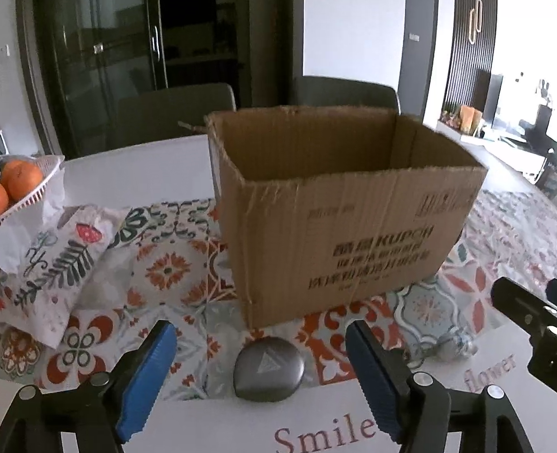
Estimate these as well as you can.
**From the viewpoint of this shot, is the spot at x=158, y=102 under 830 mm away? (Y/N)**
Y

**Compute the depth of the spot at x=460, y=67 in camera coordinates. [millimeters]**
2008 mm

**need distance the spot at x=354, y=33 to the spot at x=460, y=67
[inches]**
68.7 in

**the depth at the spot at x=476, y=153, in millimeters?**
679 mm

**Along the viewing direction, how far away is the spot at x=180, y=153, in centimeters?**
54.9 cm

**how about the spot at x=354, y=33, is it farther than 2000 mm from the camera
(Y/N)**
N

